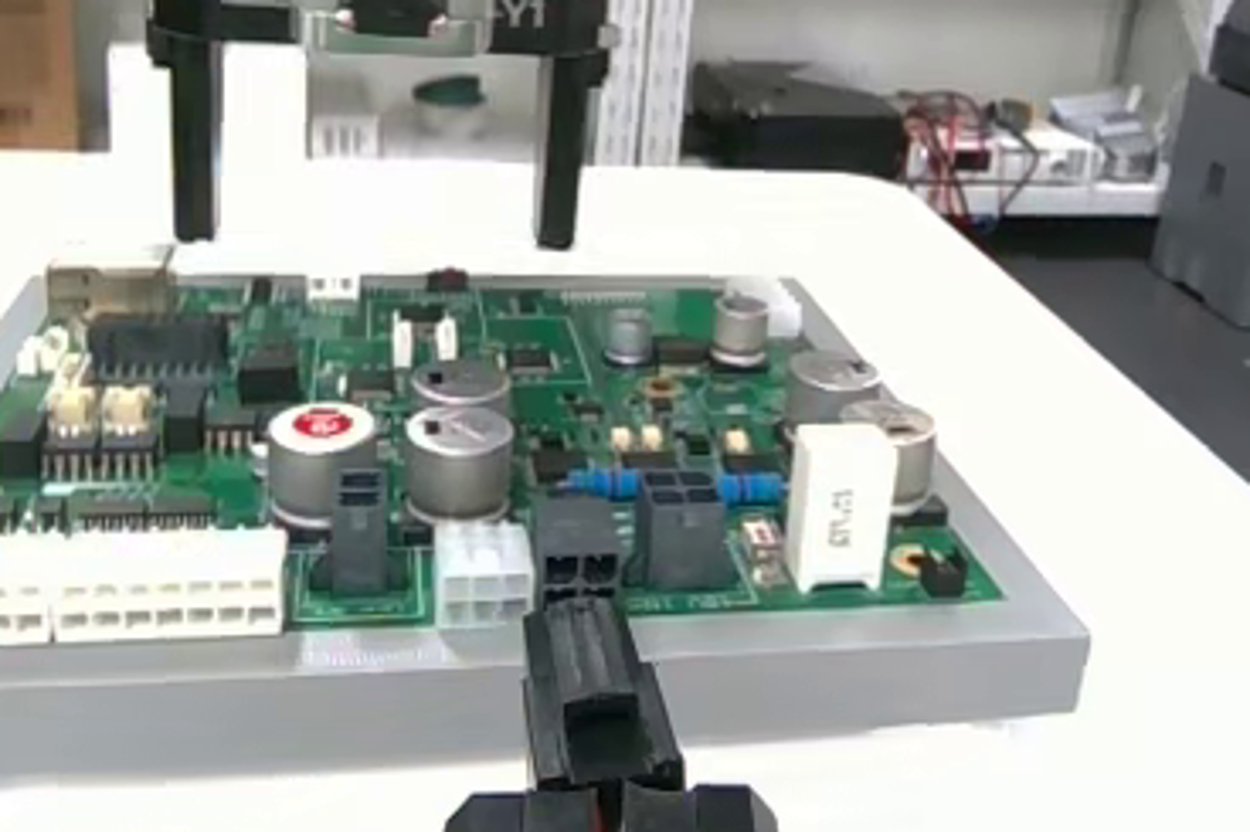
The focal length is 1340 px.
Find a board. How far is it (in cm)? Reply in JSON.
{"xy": [181, 449], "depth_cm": 25.5}
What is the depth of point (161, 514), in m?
0.23
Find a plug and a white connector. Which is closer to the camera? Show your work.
Plug: pixel (599, 721), depth ≈ 12.2 cm
White connector: pixel (490, 572), depth ≈ 20.3 cm
Depths: 12.2 < 20.3
Closer to the camera: plug
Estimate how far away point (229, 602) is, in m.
0.20
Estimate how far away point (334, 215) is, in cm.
81.7
